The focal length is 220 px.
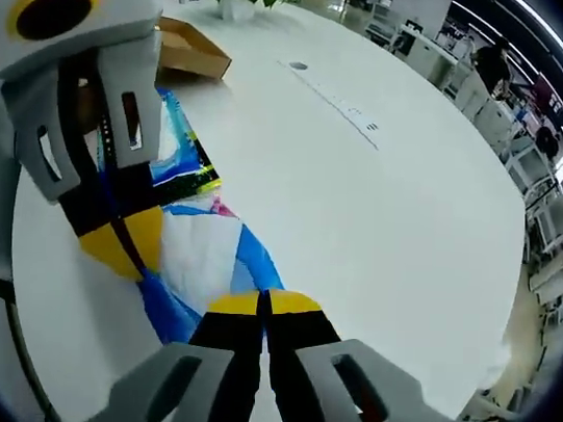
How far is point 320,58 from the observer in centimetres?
43.4

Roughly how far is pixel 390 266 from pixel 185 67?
0.373m

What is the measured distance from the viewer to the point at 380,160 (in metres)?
0.291

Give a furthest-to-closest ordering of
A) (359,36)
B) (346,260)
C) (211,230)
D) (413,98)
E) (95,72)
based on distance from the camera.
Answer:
(359,36) > (413,98) > (346,260) > (211,230) > (95,72)

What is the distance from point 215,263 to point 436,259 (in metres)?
0.270

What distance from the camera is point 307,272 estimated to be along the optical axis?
0.201 meters

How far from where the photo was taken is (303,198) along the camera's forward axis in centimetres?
23.8

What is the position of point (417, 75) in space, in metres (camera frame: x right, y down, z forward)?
(0.520, -0.481, 0.577)

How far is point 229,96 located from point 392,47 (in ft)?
10.281

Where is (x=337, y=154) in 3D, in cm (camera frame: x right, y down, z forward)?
(7.6, -7.4, 27.9)

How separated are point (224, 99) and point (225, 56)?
0.082m

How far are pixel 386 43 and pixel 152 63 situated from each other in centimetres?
327.7

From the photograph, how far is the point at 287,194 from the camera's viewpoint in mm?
236

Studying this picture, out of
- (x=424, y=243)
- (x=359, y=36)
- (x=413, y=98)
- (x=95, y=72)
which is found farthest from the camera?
(x=359, y=36)

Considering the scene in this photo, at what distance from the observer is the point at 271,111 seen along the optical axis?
0.297 m

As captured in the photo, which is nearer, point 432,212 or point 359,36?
point 432,212

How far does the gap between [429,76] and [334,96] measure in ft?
9.079

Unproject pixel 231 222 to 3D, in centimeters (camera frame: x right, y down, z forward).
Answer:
(-3.2, 0.8, 13.7)

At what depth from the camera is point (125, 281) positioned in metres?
0.161

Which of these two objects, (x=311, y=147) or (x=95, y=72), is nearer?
(x=95, y=72)

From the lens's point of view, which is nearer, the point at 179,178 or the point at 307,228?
the point at 179,178

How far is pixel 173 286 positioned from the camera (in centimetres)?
11.4

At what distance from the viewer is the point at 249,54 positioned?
0.389 m
